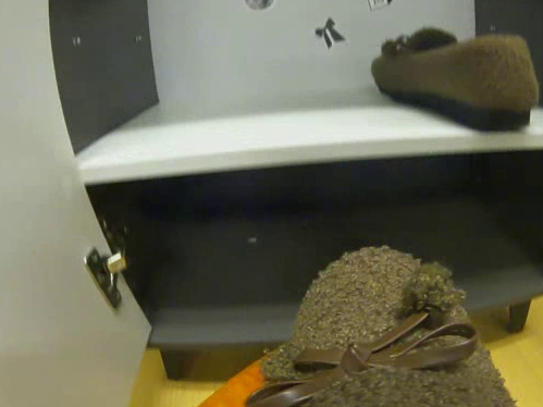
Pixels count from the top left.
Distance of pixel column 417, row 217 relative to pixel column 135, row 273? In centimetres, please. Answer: 38.0
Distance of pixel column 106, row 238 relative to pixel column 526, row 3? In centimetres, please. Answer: 58.6
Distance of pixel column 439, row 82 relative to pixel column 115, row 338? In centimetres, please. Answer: 36.2
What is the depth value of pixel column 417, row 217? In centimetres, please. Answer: 46.8
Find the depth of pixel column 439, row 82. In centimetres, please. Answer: 24.3
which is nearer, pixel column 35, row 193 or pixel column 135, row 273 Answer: pixel column 35, row 193
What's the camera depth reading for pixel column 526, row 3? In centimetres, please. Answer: 29.9
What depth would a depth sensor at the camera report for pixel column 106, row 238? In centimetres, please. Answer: 27.1
